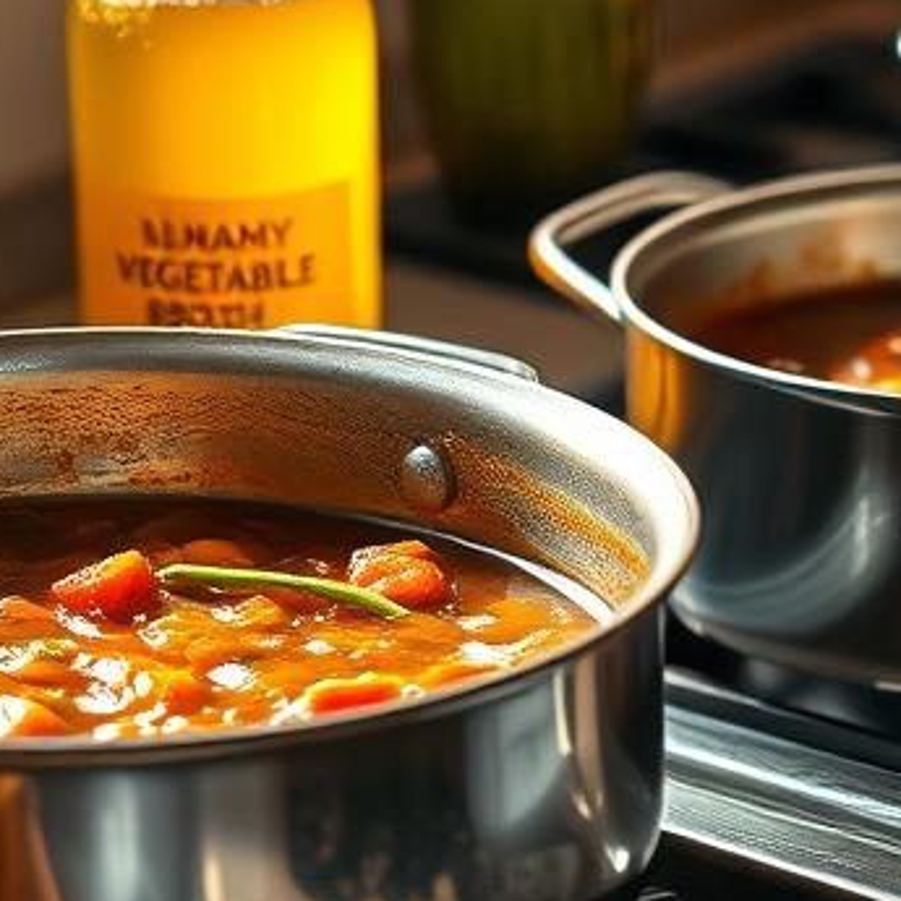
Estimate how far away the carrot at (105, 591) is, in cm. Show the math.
Opposite edges: (53, 603), (151, 561)
Actual size ≈ 2.9 cm
Apparent size = sqrt((151 - 53)^2 + (603 - 561)^2) = 107 px
Focal length ≈ 3890 px
Depth = focal length * actual size / apparent size = 3890 * 2.9 / 107 = 105.4 cm
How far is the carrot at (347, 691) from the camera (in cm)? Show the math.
Opposite edges: (300, 701), (404, 685)
Actual size ≈ 2.6 cm
Apparent size = sqrt((404 - 300)^2 + (701 - 685)^2) = 105 px
Depth = focal length * actual size / apparent size = 3890 * 2.6 / 105 = 96.3 cm
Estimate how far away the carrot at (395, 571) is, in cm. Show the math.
Opposite edges: (354, 552), (453, 601)
Actual size ≈ 3.1 cm
Apparent size = sqrt((453 - 354)^2 + (601 - 552)^2) = 110 px
Depth = focal length * actual size / apparent size = 3890 * 3.1 / 110 = 109.6 cm
